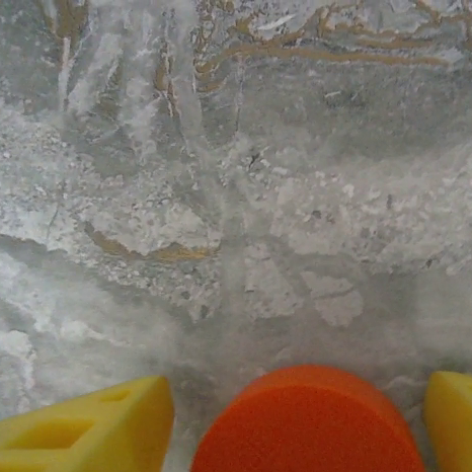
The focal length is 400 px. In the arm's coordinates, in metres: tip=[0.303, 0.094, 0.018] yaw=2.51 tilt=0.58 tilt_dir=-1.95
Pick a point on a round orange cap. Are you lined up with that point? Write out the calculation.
Round orange cap: pixel (310, 437)
Where the gripper would land: (300, 393)
Gap right in the picture ~ 0.005 m
Gap up in the picture ~ -0.005 m
Picture right, in the arm's axes = (cos(yaw), sin(yaw)) = (cos(2.51), sin(2.51)) = (-0.807, 0.590)
Picture up, in the arm's axes = (-sin(yaw), cos(yaw)) = (-0.590, -0.807)
Move = gap right * picture right + gap up * picture up = 0.005 * (-0.807, 0.590) + (-0.005) * (-0.590, -0.807) = (-0.001, 0.007) m
Goal = tip + move = (0.303, 0.094) + (-0.001, 0.007) = (0.302, 0.101) m
Distance to move = sqrt((-0.001)**2 + 0.007**2) = 0.007 m
Lined up (within 0.02 m)? 0.007 < 0.02, so yes
